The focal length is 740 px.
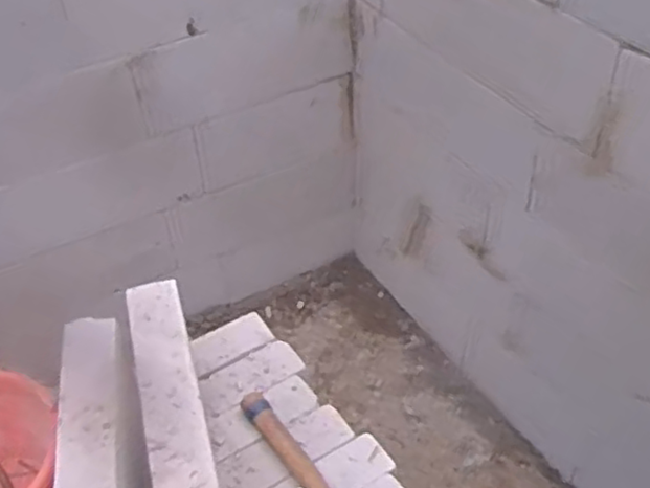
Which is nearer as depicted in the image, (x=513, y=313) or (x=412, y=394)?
(x=513, y=313)

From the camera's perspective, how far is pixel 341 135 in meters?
1.818

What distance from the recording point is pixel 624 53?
1042mm

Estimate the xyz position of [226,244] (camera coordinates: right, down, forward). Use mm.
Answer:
(-248, 2, 1860)

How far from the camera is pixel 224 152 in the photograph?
1.695 m

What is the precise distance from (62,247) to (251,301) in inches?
21.30

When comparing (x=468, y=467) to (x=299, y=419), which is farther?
(x=468, y=467)

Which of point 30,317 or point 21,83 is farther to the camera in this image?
point 30,317

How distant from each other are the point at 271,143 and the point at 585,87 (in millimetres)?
808

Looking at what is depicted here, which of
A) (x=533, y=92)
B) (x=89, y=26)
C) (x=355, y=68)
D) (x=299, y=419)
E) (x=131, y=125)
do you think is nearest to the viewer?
(x=299, y=419)

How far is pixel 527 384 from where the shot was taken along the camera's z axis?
1639 mm

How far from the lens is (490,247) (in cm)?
151.7

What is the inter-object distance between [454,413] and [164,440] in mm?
1025

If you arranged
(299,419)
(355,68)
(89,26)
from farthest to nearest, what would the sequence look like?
(355,68)
(89,26)
(299,419)

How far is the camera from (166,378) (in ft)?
3.001

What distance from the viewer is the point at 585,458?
1.521 meters

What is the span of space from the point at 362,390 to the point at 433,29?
859mm

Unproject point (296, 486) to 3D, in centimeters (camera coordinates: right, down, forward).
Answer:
(-4.0, 34.1, 102.8)

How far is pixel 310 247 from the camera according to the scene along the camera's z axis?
77.78 inches

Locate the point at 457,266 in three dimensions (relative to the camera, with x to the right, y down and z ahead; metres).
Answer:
(0.300, 0.051, 1.679)

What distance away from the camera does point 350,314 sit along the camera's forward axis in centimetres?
196.9

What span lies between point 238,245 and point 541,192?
32.23 inches

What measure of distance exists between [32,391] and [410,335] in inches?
43.35
